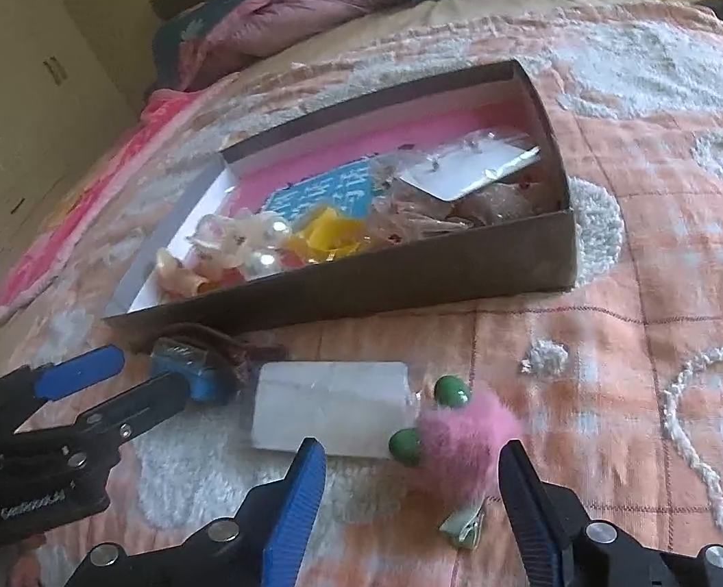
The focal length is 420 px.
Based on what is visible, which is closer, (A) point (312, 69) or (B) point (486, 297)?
(B) point (486, 297)

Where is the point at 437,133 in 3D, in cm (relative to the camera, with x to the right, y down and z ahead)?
(5.6, -12.7, 31.0)

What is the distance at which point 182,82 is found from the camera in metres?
1.23

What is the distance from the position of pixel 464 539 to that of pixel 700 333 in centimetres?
12.5

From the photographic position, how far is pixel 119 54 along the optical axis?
2.17 m

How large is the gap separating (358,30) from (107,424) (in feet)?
3.50

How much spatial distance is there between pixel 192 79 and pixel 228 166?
111.0 centimetres

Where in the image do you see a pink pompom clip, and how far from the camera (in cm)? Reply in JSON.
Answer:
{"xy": [462, 438], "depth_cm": 12.2}

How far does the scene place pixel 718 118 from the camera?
207mm

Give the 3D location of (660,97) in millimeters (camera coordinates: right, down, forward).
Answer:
(234, -172, 253)

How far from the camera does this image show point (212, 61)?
1.19 m

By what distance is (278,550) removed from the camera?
0.07 m

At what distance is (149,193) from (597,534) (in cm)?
66.0

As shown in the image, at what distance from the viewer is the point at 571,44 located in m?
0.40

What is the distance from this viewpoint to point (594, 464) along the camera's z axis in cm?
11.9

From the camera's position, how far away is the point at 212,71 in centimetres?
123.2

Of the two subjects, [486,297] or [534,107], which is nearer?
[486,297]

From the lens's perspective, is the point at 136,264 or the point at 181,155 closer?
the point at 136,264
